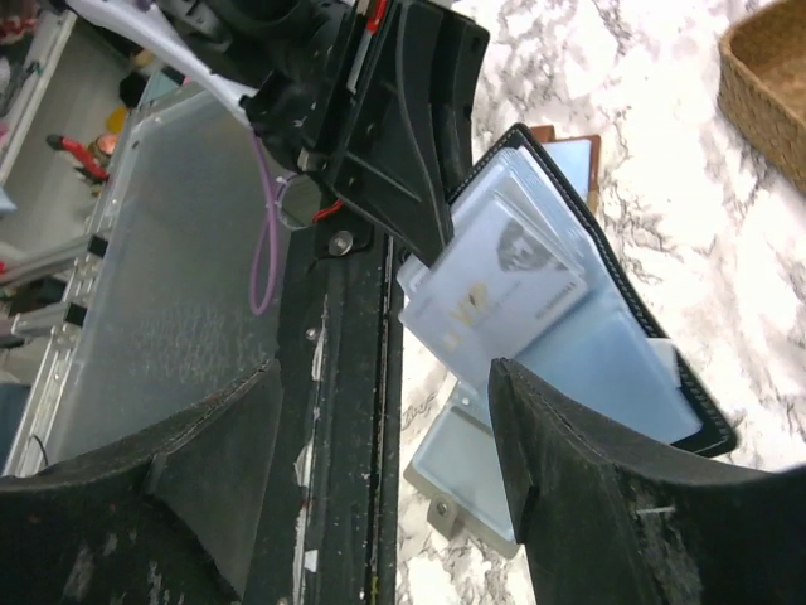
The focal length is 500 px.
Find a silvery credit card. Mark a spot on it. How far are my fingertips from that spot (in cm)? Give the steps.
Where the fingertips would meet: pixel (387, 371), depth ≈ 14.9 cm
Silvery credit card: pixel (499, 286), depth ≈ 21.9 cm
Ahead = object depth − fingertip depth = 21.9 − 14.9 = 7.0 cm
Right of the fingertips ≈ 4.7 cm
Down from the fingertips ≈ -2.8 cm
Straight-line distance = √(ahead² + right² + down²) = √(7.0² + 4.7² + (-2.8)²) = 8.9 cm
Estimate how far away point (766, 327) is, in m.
0.321
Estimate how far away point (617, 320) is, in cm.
19.1
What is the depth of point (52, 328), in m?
0.727
